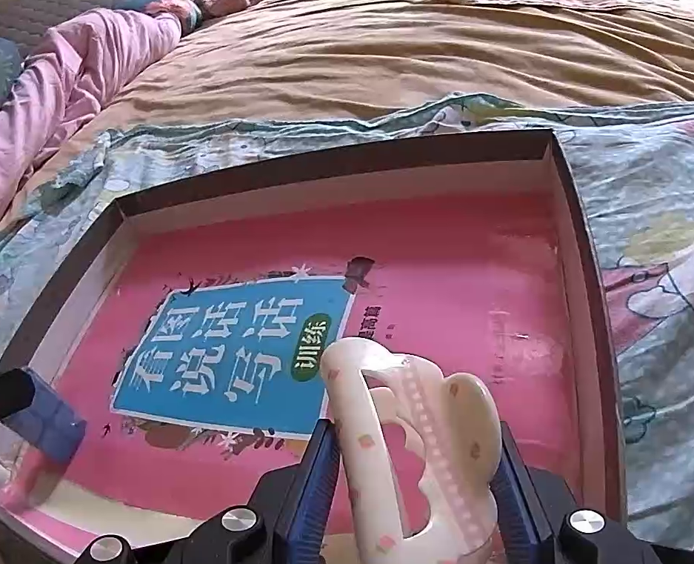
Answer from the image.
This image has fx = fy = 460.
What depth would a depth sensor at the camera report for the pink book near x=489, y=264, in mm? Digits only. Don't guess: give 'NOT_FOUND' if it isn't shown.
200
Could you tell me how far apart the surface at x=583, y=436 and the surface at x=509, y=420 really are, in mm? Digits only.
27
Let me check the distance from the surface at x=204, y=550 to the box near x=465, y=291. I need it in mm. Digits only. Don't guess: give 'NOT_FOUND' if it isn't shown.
154
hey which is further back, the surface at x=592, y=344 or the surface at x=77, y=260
surface at x=77, y=260
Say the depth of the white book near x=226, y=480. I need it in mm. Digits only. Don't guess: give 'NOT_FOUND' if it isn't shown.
NOT_FOUND
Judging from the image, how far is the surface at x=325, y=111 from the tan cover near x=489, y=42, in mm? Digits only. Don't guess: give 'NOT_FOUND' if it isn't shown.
202
